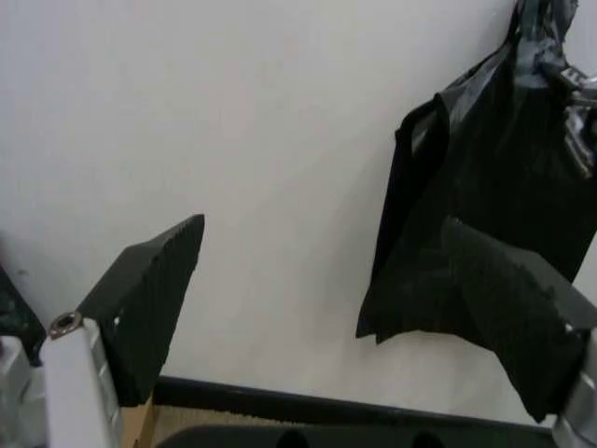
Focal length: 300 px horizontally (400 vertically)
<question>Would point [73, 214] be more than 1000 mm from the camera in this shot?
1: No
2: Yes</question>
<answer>1</answer>
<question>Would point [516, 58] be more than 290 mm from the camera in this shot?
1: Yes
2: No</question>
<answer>1</answer>
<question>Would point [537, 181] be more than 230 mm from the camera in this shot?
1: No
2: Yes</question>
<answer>2</answer>
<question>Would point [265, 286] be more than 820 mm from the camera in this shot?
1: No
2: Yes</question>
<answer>1</answer>
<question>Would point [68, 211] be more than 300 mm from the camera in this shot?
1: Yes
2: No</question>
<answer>1</answer>
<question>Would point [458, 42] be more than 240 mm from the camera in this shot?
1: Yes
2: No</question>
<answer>1</answer>
